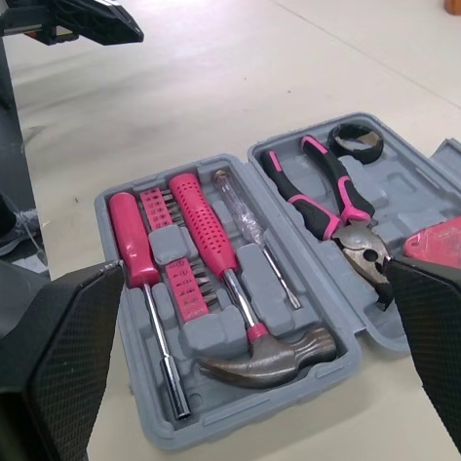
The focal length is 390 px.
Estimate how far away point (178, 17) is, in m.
0.579
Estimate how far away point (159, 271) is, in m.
0.261
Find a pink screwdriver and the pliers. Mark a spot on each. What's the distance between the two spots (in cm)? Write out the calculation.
Pink screwdriver: at (132, 239), depth ~ 26.7 cm
Pliers: at (362, 246), depth ~ 24.8 cm
Gap in the image plane ~ 15.2 cm
Depth gap = 26.7 - 24.8 = 1.9 cm
Straight-line distance = sqrt(gap in the image plane**2 + depth gap**2) = sqrt(15.2**2 + 1.9**2) = 15.3 cm
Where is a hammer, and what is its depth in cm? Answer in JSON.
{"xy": [275, 363], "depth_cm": 20.7}
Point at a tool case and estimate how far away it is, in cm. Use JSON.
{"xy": [417, 192], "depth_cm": 27.6}
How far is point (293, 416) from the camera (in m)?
0.201
